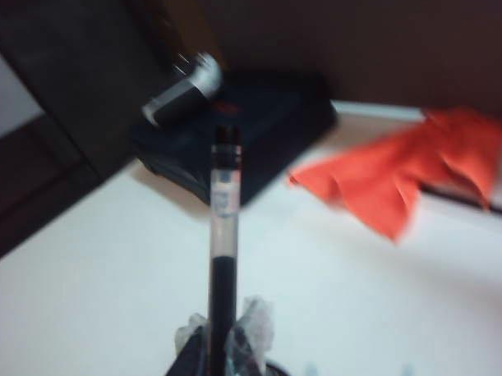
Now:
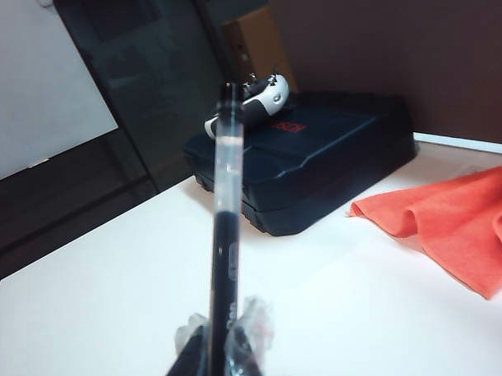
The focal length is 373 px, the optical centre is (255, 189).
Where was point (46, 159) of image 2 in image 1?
out of view
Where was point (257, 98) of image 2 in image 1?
[195, 84]
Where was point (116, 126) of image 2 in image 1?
[42, 112]
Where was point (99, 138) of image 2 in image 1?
[25, 127]
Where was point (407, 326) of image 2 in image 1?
[338, 271]
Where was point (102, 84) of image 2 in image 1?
[18, 69]
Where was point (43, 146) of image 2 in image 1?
out of view
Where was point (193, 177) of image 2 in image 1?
[140, 162]
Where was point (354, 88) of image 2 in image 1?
[280, 68]
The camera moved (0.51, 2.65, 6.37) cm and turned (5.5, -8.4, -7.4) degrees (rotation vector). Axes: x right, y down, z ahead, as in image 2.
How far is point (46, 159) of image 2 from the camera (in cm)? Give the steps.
Same point in image 1: out of view, so can't triangulate
Depth ≈ 218.9 cm
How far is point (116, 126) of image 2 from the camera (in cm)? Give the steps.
Same point in image 1: (42, 112)
Lens distortion: small
With the camera's turn undone = (42, 112) rotated by (-5.5, 8.4, 7.4) degrees = (120, 131)
Shift in y = 131 - 126 = 5 px, too small to triangulate
Depth ≈ 235.0 cm
